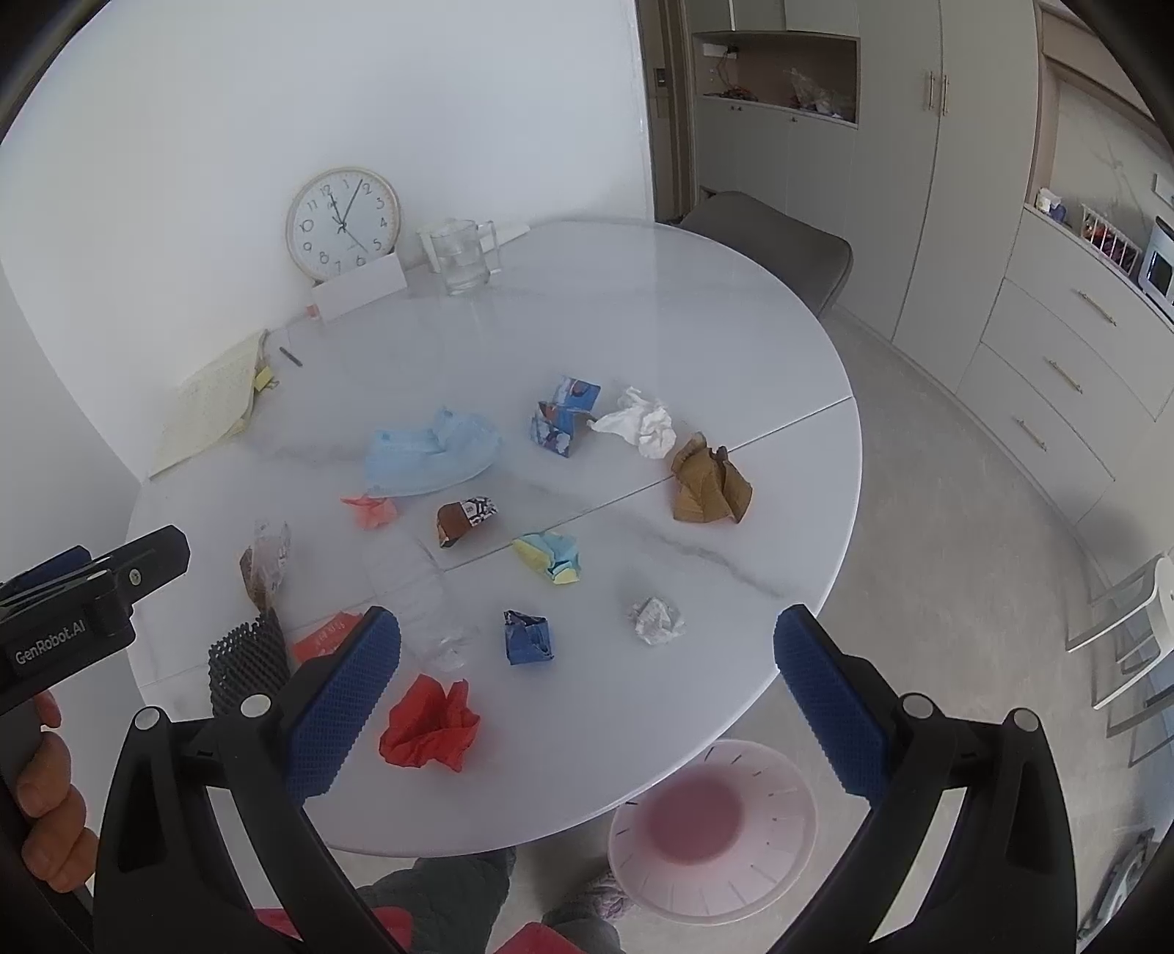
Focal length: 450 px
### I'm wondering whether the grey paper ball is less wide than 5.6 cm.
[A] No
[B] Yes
B

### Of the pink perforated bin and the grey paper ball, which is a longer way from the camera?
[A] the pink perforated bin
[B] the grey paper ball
A

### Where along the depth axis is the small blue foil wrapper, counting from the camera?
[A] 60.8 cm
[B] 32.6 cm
B

